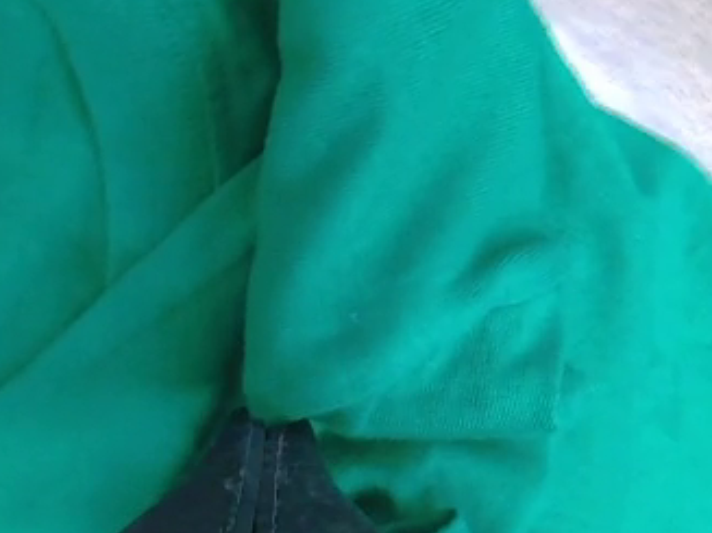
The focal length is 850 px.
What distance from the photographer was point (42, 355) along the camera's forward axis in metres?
0.15

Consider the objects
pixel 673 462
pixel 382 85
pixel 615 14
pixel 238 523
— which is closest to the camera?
pixel 238 523

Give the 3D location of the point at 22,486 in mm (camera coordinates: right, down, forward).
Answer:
(-64, 42, 156)

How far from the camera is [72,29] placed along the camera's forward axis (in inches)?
5.57

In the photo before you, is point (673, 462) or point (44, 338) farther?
point (673, 462)

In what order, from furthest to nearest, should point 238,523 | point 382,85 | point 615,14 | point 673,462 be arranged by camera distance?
point 673,462
point 615,14
point 382,85
point 238,523

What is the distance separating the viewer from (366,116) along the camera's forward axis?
0.14m

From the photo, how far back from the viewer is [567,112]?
0.16 meters

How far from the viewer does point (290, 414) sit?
0.14 metres

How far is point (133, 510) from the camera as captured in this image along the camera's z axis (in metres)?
0.16

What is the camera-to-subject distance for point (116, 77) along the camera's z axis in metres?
0.14

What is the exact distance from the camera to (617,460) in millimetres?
190

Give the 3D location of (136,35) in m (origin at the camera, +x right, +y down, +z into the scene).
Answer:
(-0.037, -0.038, 0.143)

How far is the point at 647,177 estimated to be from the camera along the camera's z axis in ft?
0.57

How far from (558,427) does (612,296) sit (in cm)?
3.0

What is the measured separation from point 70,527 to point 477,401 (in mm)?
83

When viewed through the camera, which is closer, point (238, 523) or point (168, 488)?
point (238, 523)

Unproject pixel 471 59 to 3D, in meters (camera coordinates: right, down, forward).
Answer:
(0.019, -0.035, 0.149)

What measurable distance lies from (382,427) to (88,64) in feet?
0.27

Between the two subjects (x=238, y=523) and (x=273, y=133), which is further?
(x=273, y=133)

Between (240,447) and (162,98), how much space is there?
6.4 centimetres

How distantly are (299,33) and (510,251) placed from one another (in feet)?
0.18

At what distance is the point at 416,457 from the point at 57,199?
0.279ft
